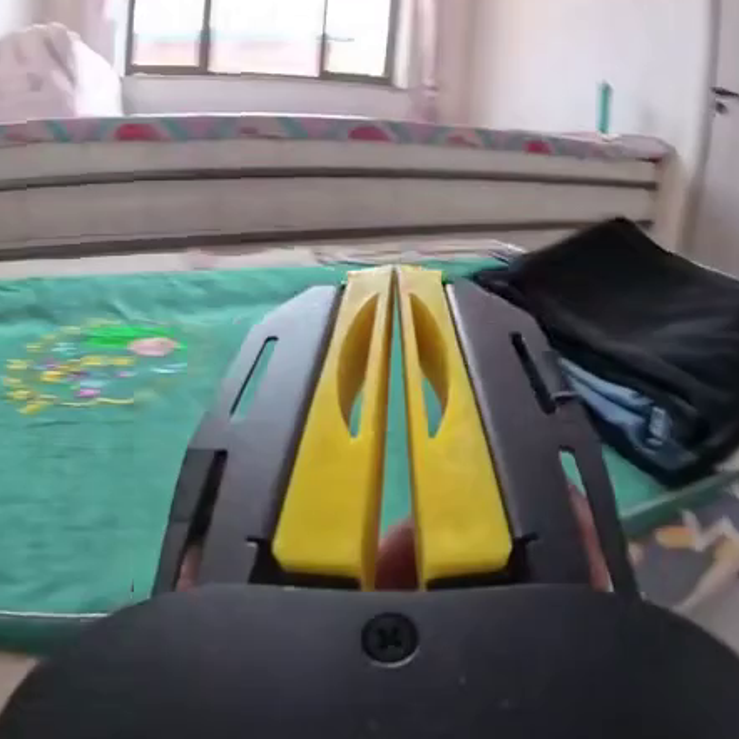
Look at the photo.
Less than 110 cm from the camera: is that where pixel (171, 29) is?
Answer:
No
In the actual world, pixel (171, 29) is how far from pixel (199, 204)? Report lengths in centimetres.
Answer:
239.9 cm
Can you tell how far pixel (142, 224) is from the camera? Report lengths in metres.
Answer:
1.568 m
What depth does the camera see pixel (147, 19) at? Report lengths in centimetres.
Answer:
262.2 cm
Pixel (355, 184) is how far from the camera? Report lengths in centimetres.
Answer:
173.4 cm
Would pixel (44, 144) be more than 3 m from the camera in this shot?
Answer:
No
